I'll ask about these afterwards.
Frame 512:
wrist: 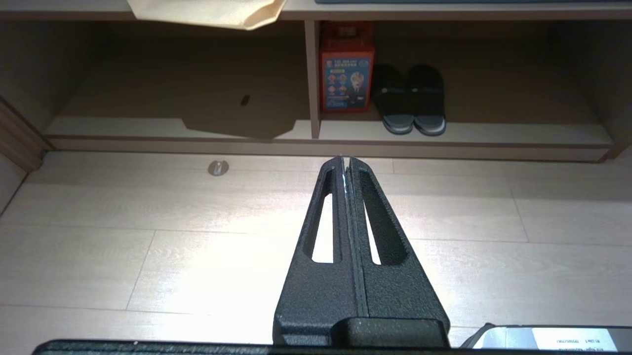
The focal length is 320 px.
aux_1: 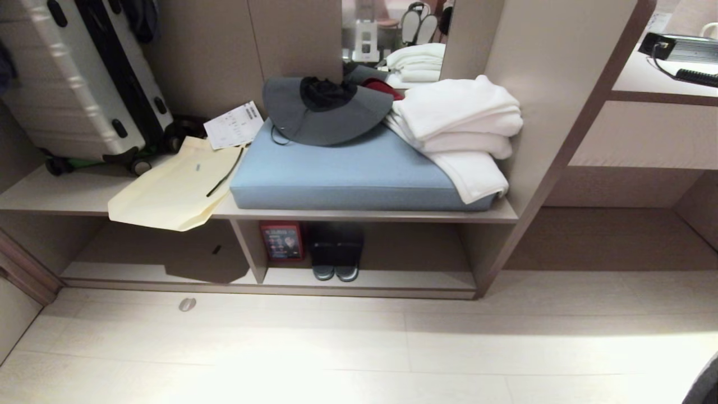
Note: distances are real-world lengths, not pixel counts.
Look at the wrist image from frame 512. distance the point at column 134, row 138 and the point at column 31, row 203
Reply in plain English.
approx 32.6 cm
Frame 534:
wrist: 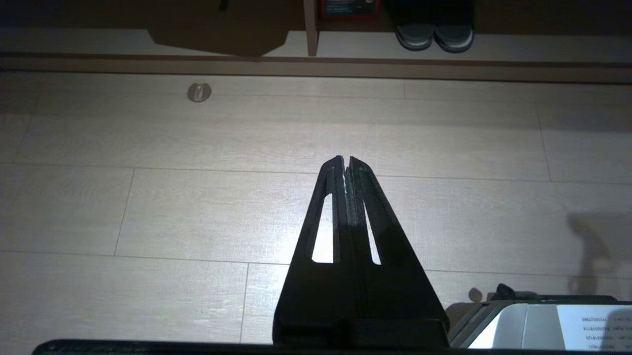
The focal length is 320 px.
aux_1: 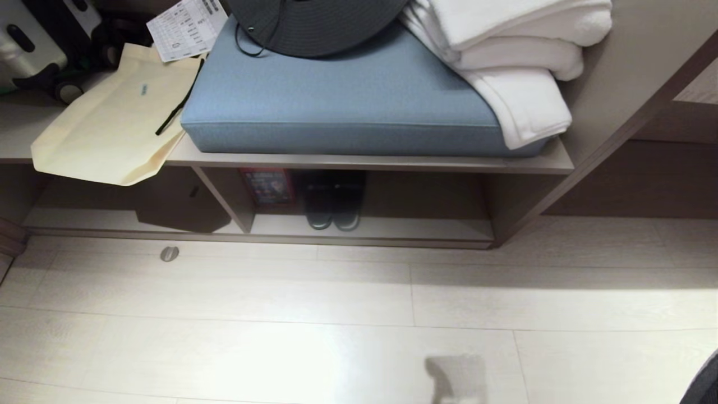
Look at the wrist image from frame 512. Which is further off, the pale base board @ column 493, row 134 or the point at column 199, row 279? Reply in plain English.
It's the pale base board @ column 493, row 134.
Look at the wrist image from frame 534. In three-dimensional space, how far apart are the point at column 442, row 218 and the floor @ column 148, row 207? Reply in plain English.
Roughly 63.6 cm.
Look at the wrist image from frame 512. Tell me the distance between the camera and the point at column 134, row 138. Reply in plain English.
Estimated at 91.3 cm.
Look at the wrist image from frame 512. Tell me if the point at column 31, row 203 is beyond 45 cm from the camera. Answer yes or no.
Yes.
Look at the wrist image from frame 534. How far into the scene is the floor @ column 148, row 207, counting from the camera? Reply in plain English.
I'd say 69.9 cm.
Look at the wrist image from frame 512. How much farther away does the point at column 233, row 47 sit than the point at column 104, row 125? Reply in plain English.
Approximately 19.0 cm.
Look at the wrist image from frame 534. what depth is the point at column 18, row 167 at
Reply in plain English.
Approximately 74.2 cm.
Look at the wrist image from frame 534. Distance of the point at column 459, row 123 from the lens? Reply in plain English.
Estimated at 73.9 cm.
